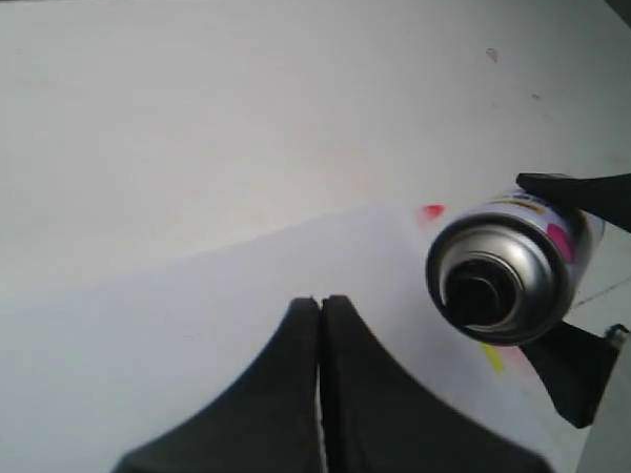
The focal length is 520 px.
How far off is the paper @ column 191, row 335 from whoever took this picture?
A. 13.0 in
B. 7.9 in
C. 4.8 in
A
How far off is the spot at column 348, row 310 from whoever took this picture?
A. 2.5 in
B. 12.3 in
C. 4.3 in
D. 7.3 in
C
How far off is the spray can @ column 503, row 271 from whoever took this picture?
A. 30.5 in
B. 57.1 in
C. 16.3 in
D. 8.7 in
D
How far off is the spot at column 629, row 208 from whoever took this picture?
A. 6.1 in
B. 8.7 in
B
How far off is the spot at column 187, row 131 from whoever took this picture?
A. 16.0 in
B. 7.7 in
A
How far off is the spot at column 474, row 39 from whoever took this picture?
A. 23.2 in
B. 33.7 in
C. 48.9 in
A
